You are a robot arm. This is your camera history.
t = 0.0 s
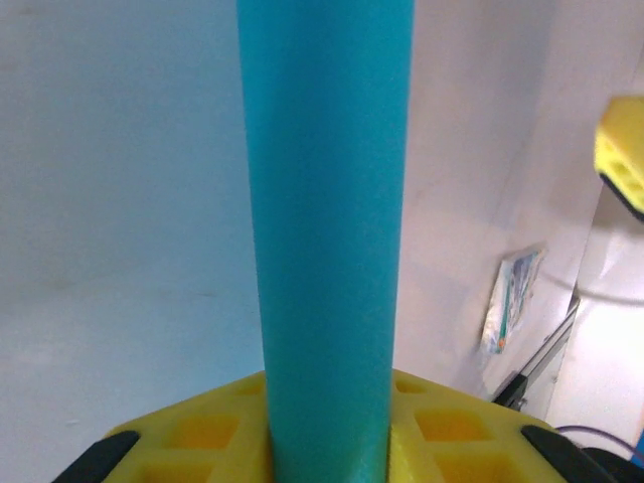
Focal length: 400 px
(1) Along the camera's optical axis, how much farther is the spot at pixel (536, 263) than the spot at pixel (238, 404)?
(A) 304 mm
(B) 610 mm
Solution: (A) 304 mm
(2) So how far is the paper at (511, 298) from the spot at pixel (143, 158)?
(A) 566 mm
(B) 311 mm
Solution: (B) 311 mm
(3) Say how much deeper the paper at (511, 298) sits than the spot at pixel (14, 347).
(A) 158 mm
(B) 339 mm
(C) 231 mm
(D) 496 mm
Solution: (C) 231 mm
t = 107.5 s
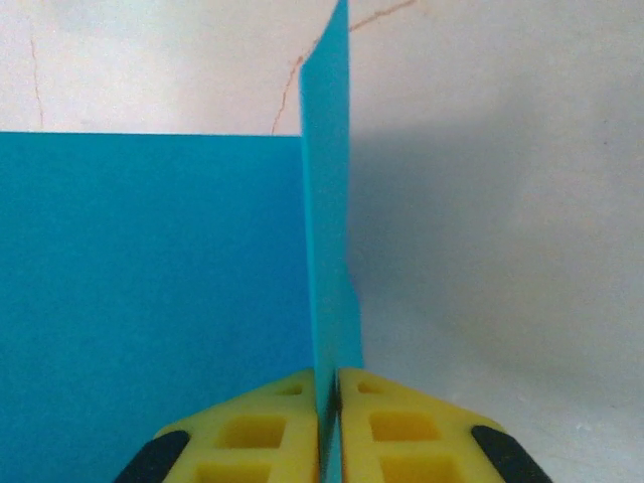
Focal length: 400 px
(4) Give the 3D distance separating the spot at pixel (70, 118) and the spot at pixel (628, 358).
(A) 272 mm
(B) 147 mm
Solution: (A) 272 mm
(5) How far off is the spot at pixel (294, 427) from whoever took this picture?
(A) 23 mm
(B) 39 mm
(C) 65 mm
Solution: (C) 65 mm
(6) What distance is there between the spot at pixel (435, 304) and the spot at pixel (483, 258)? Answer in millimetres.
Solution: 19 mm
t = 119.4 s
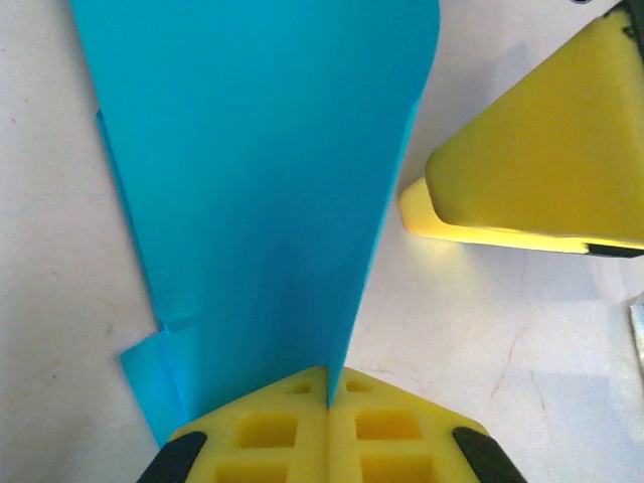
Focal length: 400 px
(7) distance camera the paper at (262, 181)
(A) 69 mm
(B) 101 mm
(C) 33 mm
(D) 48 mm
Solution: (B) 101 mm
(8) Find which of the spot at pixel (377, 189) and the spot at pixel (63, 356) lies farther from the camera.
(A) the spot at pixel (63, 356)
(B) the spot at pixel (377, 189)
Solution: (B) the spot at pixel (377, 189)
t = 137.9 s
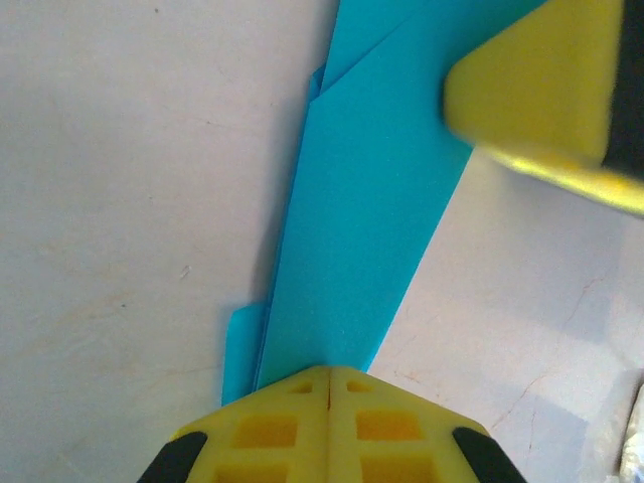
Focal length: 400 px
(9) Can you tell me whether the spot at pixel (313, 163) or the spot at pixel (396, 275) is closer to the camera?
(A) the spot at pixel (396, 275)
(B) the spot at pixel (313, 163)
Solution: (B) the spot at pixel (313, 163)
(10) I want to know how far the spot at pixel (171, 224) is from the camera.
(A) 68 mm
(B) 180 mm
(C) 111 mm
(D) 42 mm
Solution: (A) 68 mm
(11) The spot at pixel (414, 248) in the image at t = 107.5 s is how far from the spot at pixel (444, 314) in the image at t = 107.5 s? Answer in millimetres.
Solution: 20 mm
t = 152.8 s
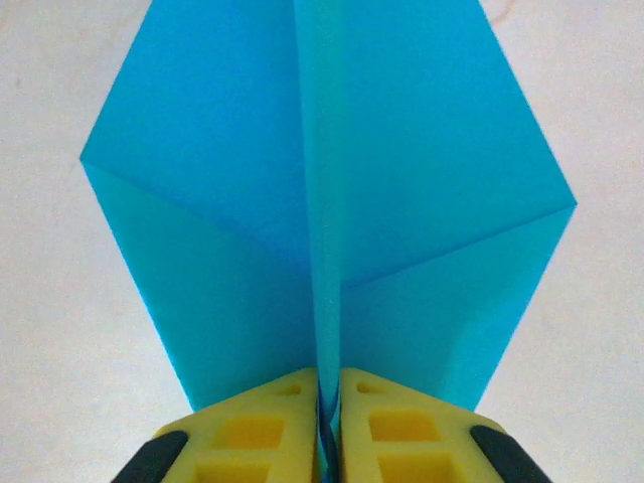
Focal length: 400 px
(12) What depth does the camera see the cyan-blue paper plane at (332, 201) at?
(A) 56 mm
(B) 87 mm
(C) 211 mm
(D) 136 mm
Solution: (B) 87 mm
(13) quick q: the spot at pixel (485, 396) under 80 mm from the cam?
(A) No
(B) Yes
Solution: (A) No
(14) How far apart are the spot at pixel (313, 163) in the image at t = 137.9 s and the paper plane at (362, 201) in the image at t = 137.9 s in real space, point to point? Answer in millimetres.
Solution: 16 mm
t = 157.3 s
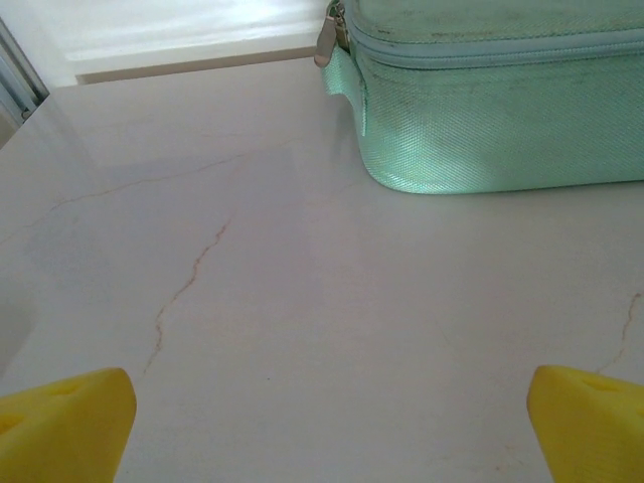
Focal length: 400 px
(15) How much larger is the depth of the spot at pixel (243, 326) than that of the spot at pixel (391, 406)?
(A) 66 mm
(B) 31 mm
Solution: (B) 31 mm
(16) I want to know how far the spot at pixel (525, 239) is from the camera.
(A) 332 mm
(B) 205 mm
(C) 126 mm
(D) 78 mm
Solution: (B) 205 mm
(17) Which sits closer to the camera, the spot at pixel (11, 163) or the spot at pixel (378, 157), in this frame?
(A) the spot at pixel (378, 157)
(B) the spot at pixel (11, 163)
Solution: (A) the spot at pixel (378, 157)
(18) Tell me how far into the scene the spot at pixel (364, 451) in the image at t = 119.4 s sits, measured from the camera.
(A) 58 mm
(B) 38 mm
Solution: (A) 58 mm
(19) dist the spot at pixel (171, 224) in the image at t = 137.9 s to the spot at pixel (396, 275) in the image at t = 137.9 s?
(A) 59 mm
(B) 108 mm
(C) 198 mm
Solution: (A) 59 mm
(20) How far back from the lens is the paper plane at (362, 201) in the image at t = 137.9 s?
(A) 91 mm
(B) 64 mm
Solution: (A) 91 mm
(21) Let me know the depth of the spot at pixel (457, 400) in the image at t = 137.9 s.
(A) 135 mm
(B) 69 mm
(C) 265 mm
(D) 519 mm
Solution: (A) 135 mm
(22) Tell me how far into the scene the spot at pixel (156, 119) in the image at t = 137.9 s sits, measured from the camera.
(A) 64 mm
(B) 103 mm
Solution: (A) 64 mm
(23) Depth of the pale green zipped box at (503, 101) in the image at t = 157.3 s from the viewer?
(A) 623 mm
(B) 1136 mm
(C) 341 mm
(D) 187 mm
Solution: (D) 187 mm
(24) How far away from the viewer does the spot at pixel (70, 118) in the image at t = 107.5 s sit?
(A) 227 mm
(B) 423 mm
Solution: (A) 227 mm
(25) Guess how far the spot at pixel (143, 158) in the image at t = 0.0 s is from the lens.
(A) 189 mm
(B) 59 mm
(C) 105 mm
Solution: (C) 105 mm
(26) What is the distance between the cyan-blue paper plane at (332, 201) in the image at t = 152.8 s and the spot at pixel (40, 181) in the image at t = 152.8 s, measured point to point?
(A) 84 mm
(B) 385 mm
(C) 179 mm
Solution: (A) 84 mm
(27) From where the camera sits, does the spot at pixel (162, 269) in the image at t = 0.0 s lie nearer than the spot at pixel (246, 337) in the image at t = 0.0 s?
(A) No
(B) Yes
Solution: (B) Yes
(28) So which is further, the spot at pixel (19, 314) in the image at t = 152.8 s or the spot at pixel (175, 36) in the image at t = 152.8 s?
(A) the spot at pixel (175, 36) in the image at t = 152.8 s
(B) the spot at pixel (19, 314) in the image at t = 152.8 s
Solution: (B) the spot at pixel (19, 314) in the image at t = 152.8 s
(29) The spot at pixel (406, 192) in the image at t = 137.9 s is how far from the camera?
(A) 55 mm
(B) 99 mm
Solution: (B) 99 mm
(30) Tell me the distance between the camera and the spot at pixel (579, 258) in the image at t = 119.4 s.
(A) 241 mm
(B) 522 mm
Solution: (A) 241 mm
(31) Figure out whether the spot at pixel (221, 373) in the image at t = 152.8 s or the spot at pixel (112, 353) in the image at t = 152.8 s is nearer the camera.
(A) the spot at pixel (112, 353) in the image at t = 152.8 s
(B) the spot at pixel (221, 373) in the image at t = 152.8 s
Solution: (B) the spot at pixel (221, 373) in the image at t = 152.8 s
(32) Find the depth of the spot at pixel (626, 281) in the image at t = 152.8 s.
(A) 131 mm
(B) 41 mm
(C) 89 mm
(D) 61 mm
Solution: (A) 131 mm
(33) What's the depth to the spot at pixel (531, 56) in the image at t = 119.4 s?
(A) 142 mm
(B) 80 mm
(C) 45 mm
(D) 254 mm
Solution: (D) 254 mm
